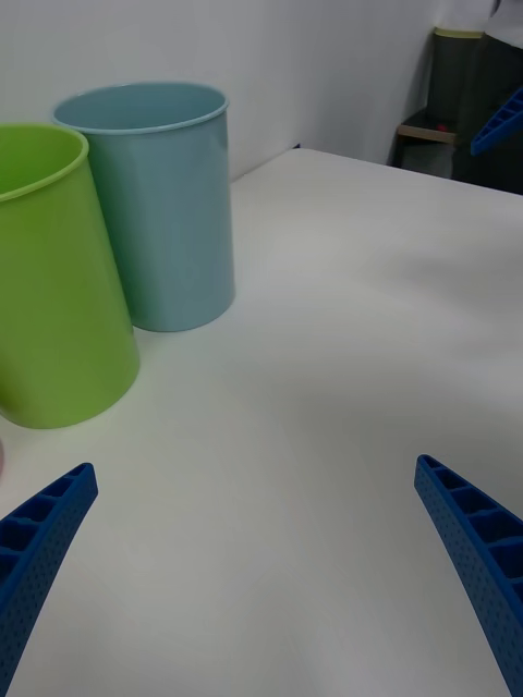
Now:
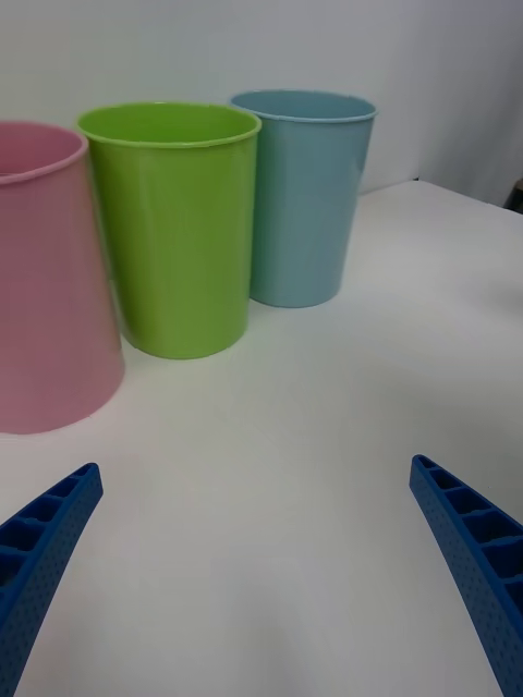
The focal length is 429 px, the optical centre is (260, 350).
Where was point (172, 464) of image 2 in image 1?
[75, 566]
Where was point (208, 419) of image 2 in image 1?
[110, 495]
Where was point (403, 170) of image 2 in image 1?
[282, 140]
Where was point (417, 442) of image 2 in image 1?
[338, 463]
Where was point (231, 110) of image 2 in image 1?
[53, 128]
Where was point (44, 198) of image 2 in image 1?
out of view
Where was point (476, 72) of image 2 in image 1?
[334, 25]
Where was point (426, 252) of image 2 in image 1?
[318, 231]
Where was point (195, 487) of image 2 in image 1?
[106, 589]
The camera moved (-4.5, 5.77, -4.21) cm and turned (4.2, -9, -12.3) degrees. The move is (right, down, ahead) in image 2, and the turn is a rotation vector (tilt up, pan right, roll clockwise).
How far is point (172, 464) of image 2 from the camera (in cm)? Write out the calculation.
In image 1: (75, 566)
Lens distortion: small
Without the rotation = (75, 566) rotated by (-4.2, 9, 12.3) degrees = (102, 555)
Parallax in y = 555 - 464 = 91 px
Pixels from centre = 555 - 350 = 205 px
Depth = (focal length · move down - pixels from centre · move ahead) / parallax = (429 · 5.77 - 205 · (-4.21)) / 91 = (2475.33 - (-863.05)) / 91 = 3338.38 / 91 = 36.7 cm
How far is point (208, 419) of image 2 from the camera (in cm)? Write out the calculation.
In image 1: (110, 495)
Lens distortion: small
Without the rotation = (110, 495) rotated by (-4.2, 9, 12.3) degrees = (149, 495)
Parallax in y = 495 - 419 = 76 px
Pixels from centre = 495 - 350 = 145 px
Depth = (focal length · move down - pixels from centre · move ahead) / parallax = (429 · 5.77 - 145 · (-4.21)) / 76 = (2475.33 - (-610.45)) / 76 = 3085.78 / 76 = 40.6 cm
